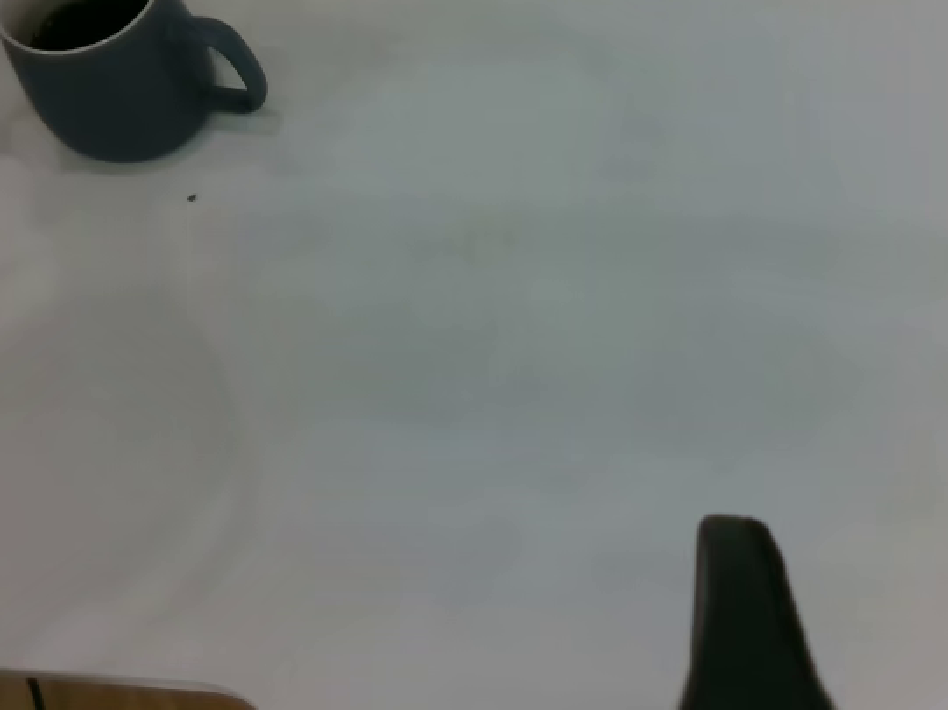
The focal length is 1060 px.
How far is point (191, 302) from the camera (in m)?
0.53
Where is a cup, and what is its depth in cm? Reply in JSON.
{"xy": [111, 86], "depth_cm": 53.5}
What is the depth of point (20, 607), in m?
0.46
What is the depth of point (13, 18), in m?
0.55
